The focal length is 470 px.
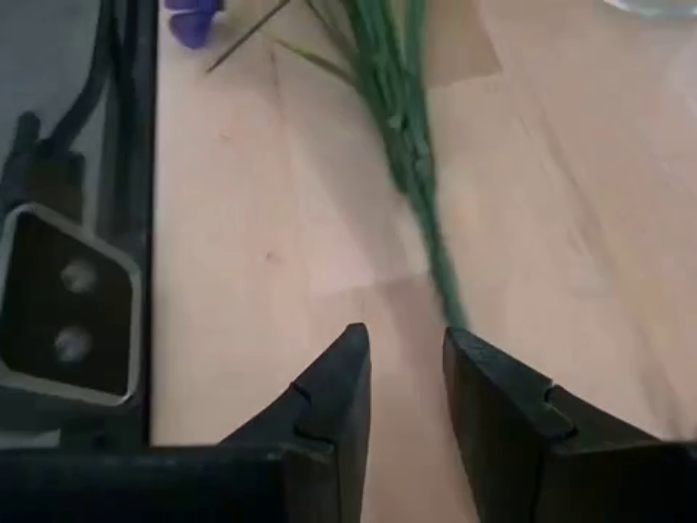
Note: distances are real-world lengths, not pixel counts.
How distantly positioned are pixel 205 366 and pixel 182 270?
34 mm

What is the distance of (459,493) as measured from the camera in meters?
0.11

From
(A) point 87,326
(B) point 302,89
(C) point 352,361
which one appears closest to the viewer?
(C) point 352,361

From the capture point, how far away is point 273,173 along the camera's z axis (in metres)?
0.17

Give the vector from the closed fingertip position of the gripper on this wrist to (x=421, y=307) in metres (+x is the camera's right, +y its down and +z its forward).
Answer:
(0.006, -0.005, 0.026)

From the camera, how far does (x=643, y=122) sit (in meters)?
0.14

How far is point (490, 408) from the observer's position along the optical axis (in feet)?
0.24

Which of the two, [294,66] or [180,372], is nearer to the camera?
[180,372]

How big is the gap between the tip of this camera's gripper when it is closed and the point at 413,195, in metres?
0.05

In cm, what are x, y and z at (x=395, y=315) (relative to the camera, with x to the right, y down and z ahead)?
(1.4, 1.6, 13.5)

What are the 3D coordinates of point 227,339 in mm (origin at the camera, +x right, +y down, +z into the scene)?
(-36, 23, 142)

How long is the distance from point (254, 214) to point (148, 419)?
7.0cm

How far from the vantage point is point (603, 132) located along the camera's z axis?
147 mm

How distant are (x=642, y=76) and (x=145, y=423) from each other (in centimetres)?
19.2

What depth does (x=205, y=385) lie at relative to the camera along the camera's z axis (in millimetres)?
137

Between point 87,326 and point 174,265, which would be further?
point 174,265

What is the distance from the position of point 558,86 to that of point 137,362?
0.530 feet

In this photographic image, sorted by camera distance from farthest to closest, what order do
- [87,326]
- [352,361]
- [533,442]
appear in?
[87,326] → [352,361] → [533,442]

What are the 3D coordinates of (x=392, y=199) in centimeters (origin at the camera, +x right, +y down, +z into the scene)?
(1.5, -2.0, 15.1)

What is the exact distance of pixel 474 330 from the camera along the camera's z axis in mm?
129

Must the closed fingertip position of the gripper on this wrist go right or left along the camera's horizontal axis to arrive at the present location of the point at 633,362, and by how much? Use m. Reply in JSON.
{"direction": "right", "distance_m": 0.058}

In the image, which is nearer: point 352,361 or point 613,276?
point 352,361

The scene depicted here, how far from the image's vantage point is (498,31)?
174 millimetres

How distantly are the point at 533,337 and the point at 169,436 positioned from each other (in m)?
0.10

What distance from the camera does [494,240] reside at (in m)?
0.14

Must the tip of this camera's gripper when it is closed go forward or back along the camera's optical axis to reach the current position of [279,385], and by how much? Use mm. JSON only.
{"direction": "forward", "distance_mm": 24}

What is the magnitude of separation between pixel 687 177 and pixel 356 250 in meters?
0.10
